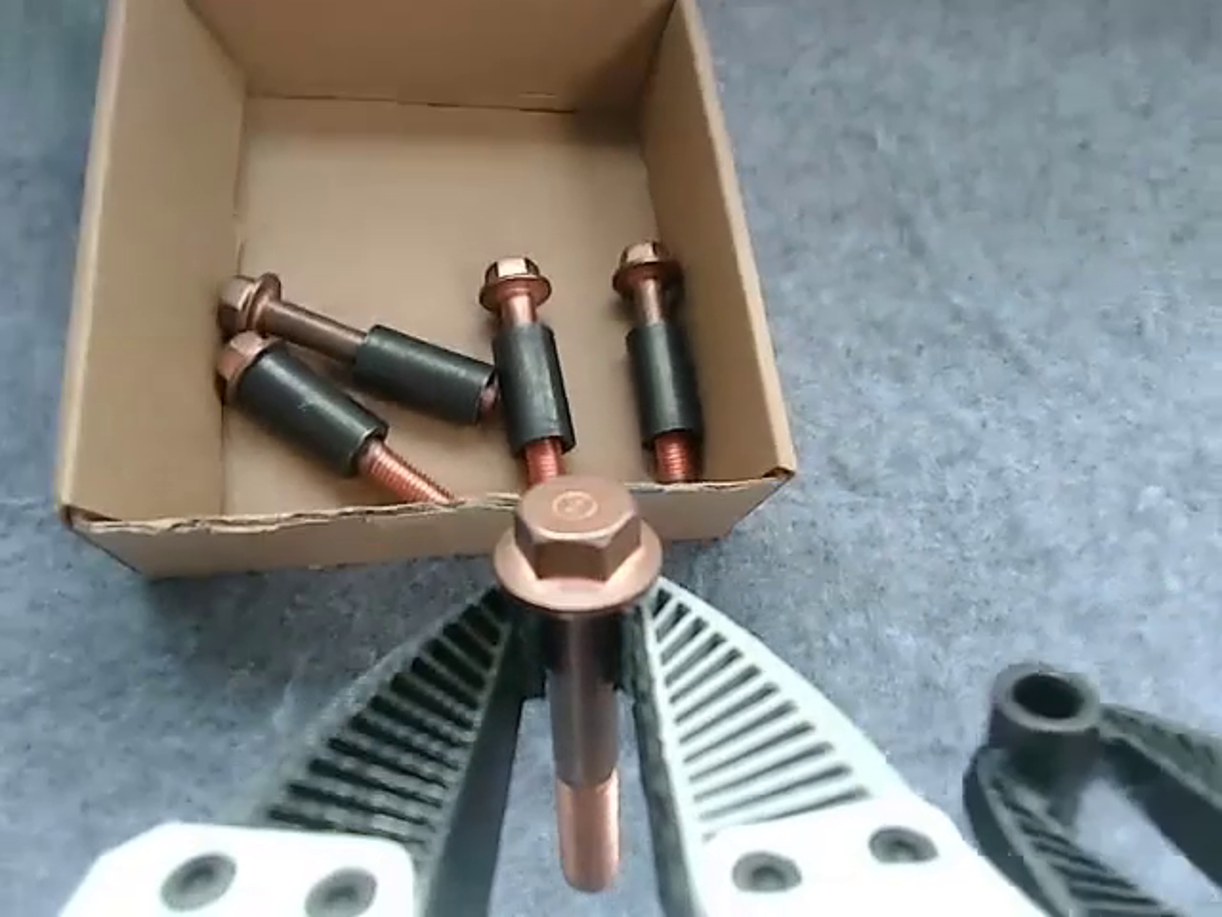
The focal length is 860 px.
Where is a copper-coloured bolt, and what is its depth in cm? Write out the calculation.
Position in the image: (312, 411)
Edges: (220, 352), (451, 493)
Size in the image = sqrt((451 - 220)^2 + (493 - 352)^2) = 271 px
True size: about 6.7 cm
Distance = focal length * true size / size in the image = 860 * 6.7 / 271 = 21.3 cm
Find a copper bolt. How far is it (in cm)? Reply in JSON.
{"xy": [579, 554], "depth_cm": 10.2}
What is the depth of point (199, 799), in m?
0.194
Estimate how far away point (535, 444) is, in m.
0.226
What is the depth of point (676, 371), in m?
0.240
